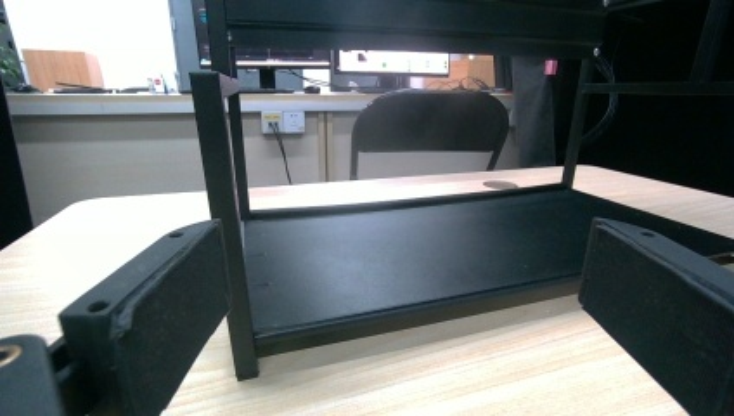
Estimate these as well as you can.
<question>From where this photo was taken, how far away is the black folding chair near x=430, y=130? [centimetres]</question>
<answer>The black folding chair near x=430, y=130 sits about 108.4 cm away.</answer>
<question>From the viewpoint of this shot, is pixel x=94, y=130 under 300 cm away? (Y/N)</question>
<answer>Y</answer>
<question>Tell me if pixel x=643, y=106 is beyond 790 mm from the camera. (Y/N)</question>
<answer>Y</answer>
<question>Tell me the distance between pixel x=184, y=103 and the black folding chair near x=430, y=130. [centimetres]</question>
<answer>About 94.0 cm apart.</answer>
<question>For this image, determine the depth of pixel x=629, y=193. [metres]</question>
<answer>Estimated at 0.527 m.</answer>
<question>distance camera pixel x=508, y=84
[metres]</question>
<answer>1.922 m or so.</answer>
